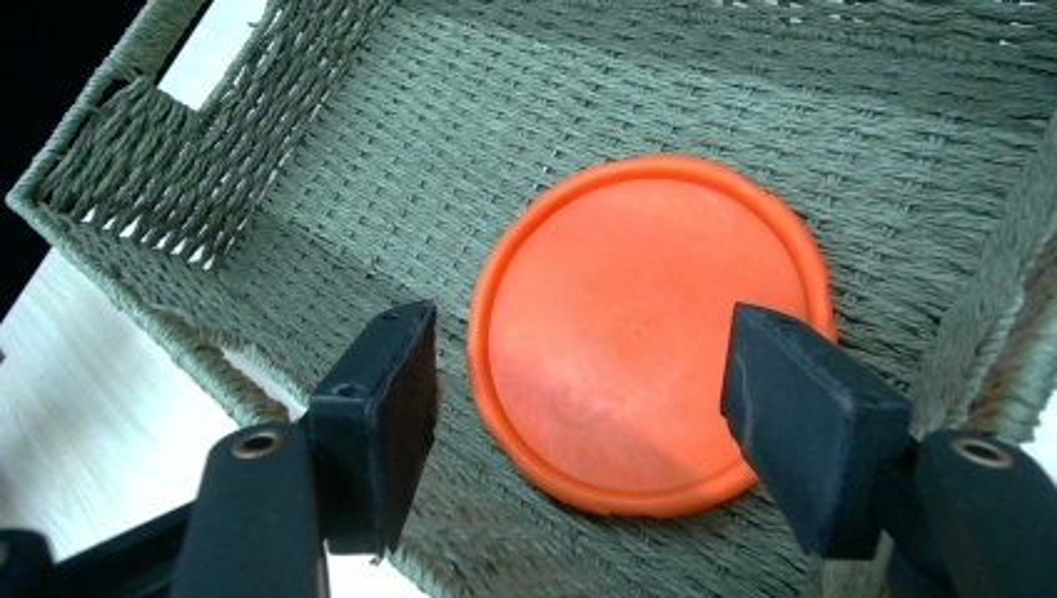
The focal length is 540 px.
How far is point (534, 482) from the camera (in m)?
0.215
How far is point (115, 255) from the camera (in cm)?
26.3
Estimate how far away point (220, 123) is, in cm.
32.3
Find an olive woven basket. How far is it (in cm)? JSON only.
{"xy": [188, 188], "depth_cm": 32.4}
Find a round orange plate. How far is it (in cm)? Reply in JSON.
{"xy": [641, 325], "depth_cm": 22.2}
